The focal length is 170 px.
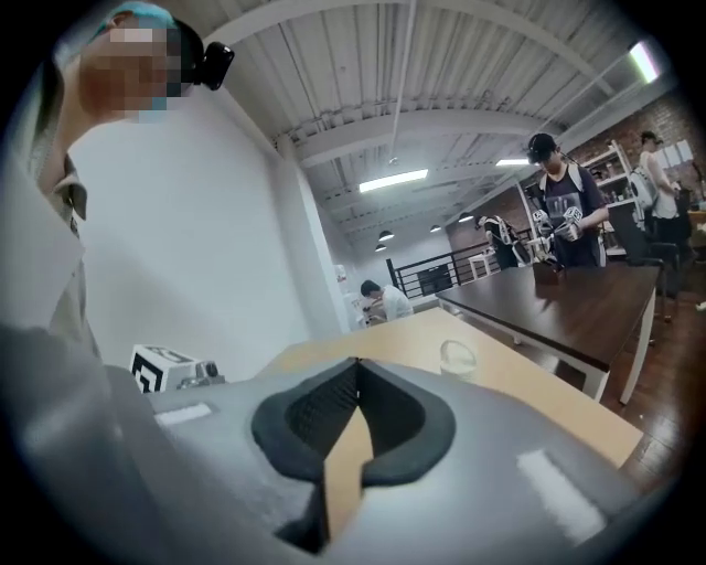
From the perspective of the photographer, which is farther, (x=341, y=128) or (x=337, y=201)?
(x=337, y=201)

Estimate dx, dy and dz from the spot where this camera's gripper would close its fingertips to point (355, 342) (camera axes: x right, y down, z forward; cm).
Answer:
(-0.9, 27.7, 72.8)

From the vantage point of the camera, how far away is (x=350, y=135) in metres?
1.572

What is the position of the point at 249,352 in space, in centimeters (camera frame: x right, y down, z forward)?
(-52.5, 35.6, 68.7)

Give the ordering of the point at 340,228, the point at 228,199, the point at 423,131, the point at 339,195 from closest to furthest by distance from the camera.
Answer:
the point at 228,199 → the point at 423,131 → the point at 339,195 → the point at 340,228

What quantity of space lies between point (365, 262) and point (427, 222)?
2.236 metres

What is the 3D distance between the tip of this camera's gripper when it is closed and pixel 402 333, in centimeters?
72.6

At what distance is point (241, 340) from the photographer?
662 mm

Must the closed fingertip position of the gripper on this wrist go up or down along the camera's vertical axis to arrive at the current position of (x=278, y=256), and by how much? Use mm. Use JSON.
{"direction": "up", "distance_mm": 231}

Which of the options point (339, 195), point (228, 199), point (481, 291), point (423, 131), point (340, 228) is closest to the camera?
point (228, 199)

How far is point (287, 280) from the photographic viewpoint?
129.8 cm

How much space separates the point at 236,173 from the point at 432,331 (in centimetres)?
150.6

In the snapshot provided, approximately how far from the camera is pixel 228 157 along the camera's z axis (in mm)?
803

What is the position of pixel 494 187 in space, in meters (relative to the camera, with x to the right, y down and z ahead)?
(3.942, -2.666, 3.707)

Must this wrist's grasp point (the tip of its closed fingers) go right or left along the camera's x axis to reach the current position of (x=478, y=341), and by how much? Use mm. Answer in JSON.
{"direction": "right", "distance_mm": 404}

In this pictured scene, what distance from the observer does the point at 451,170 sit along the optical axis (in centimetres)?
312.7

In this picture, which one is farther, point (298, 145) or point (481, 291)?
point (298, 145)

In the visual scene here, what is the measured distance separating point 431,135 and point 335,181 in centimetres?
178.5

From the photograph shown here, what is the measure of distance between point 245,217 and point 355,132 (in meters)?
1.592

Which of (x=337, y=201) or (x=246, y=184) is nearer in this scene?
(x=246, y=184)

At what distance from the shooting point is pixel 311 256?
149.5 centimetres

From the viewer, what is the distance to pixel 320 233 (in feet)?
5.929

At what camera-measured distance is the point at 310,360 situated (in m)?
0.745

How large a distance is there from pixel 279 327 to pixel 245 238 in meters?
0.595

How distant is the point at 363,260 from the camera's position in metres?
4.779

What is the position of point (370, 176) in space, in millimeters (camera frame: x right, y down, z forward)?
(216, -1969, 2913)

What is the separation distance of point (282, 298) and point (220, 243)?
585 mm
